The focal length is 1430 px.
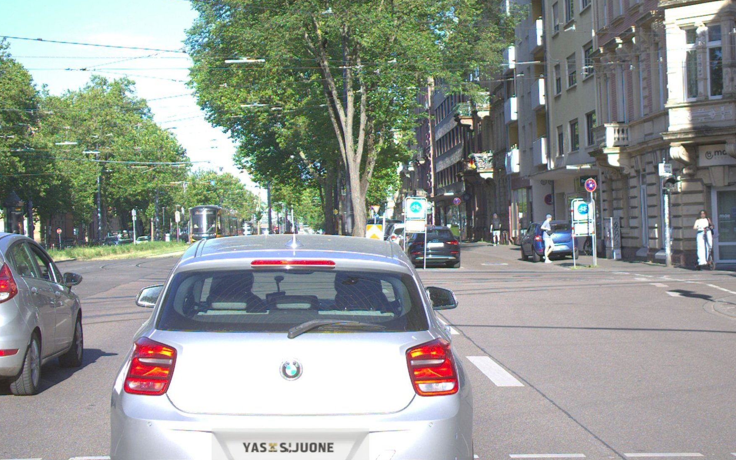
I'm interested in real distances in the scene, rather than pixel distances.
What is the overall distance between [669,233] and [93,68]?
804 inches

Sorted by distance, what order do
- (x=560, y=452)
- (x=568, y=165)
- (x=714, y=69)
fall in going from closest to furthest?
(x=560, y=452)
(x=714, y=69)
(x=568, y=165)

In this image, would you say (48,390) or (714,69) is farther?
(714,69)

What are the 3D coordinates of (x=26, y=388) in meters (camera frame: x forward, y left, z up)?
(11.95, 2.85, -1.31)

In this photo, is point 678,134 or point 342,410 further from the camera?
point 678,134

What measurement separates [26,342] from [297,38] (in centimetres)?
4395

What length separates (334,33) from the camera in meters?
59.0

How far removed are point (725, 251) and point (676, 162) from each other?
300 cm

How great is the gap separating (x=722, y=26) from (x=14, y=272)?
32855 millimetres

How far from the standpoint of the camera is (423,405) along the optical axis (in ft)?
19.5

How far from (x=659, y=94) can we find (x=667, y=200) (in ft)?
11.5

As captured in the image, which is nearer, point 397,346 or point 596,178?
point 397,346

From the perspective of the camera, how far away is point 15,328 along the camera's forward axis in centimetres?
1174

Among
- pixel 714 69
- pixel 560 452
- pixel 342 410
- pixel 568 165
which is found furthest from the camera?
pixel 568 165

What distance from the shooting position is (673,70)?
4567 centimetres

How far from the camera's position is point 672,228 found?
4616 cm

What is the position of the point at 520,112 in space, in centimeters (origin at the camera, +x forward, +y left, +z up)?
(7894, -838, 641)

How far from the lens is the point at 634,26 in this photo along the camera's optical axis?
51.2m

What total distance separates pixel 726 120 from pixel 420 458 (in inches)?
1444

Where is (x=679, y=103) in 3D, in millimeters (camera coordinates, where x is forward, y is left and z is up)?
(44337, -9616, 3896)

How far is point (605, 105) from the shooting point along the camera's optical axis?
2246 inches

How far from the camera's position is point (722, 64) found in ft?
136

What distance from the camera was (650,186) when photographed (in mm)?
49556
